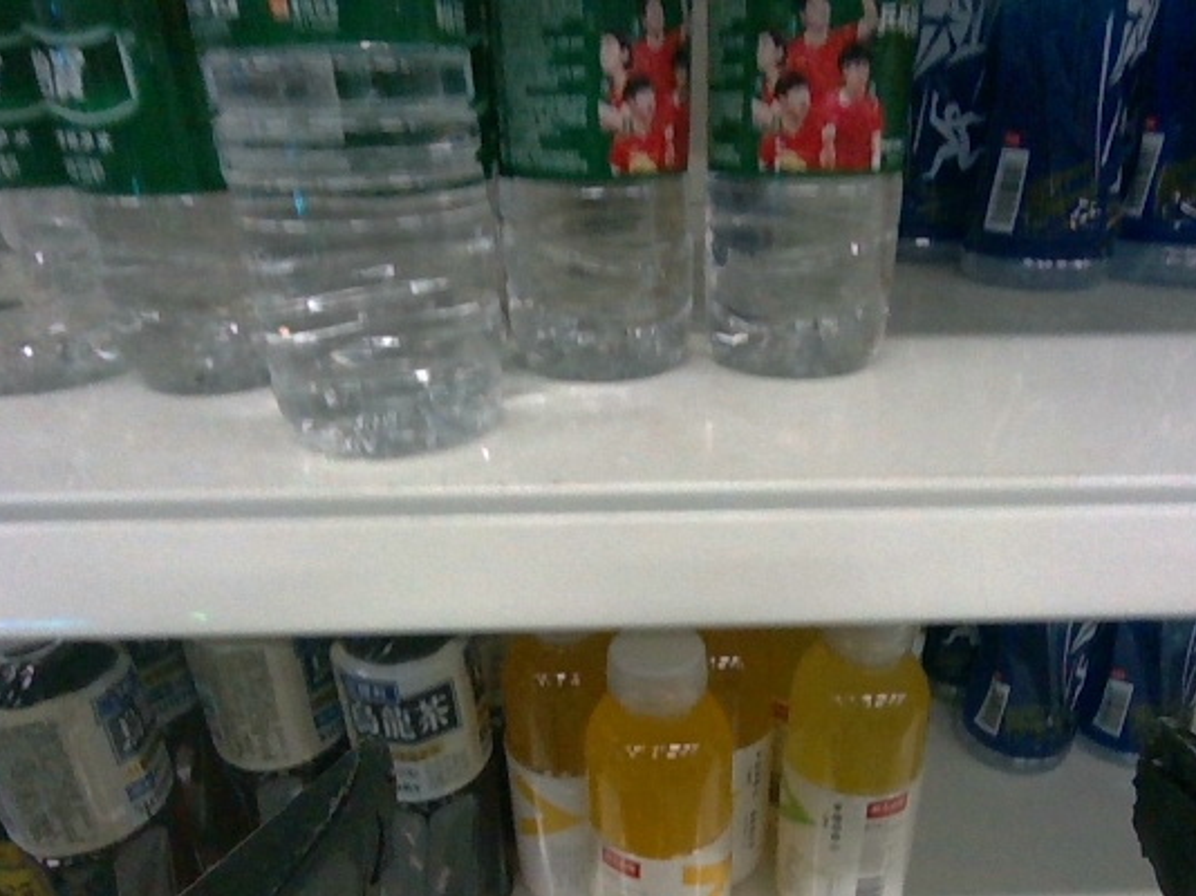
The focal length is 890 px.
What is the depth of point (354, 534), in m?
0.218
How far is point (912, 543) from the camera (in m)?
0.224
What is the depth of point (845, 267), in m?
0.281
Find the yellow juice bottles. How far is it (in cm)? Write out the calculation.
Pixel: (661, 829)
Edges: (592, 815), (731, 815)
Apparent size = 731 - 592 = 139 px
Real size ≈ 5.9 cm
Distance from the camera = focal length × real size / apparent size = 890 × 5.9 / 139 = 37.8 cm
